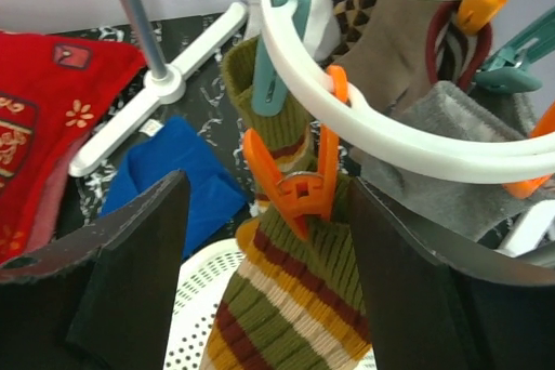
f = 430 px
Relative to the gripper, is the orange peg at (296, 182) on the right or the left in this photo?
a: right b: left
a: right

Which side should the gripper move toward to decrease its distance from the grey sock at (446, 115)?
a: right b: left
a: right

When the grey sock at (446, 115) is moved to the olive striped sock at (286, 324), does it go right or left in the photo?
a: left b: right
a: left

The grey sock at (446, 115) remains still. In the picture, must the olive striped sock at (286, 324) travel down or up to get to it?
a: down b: up
b: up

Should the orange peg at (296, 182) go down or up in the frame in order to reach the grey sock at (446, 115)?
a: down b: up
b: up

